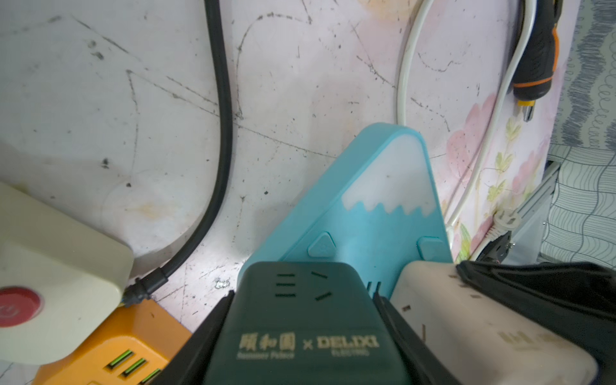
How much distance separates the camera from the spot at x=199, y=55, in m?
I'd say 0.114 meters.
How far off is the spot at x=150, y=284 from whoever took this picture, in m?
The spot at x=150, y=284 sits about 0.122 meters away.
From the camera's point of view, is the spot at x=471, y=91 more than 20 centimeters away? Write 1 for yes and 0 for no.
1
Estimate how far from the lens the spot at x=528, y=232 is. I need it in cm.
Somewhere near 50.2 centimeters.
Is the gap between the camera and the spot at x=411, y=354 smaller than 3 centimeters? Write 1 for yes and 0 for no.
0
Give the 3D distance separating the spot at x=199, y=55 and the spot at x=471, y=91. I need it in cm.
About 27.6 centimeters, straight-line.
